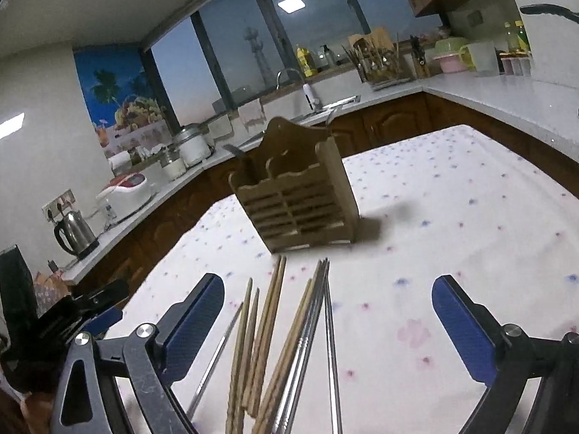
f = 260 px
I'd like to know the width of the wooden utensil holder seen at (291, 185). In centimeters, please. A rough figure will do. roughly 16 cm
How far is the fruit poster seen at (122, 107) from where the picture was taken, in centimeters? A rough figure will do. roughly 161 cm
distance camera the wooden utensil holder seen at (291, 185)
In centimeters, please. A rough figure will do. roughly 33 cm
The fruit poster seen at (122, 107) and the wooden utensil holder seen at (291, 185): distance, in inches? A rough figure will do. roughly 90 in
